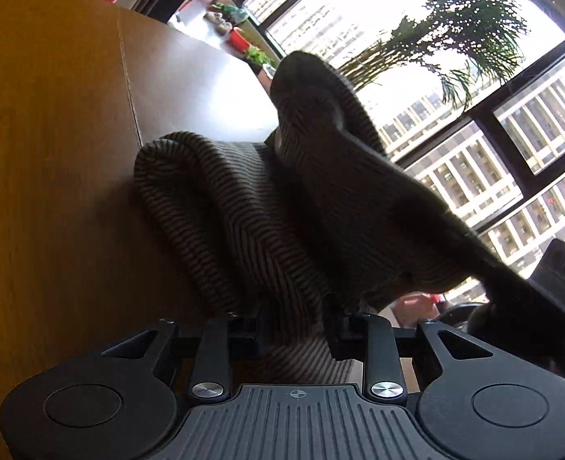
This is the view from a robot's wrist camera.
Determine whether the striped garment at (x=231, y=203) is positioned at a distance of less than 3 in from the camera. No
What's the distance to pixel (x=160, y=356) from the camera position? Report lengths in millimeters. Around 74 mm.
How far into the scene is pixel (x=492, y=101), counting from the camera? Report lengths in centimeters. Its depth is about 155.2 cm.
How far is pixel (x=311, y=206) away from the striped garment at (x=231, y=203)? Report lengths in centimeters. About 3.8 cm apart.
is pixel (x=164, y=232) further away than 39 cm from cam No
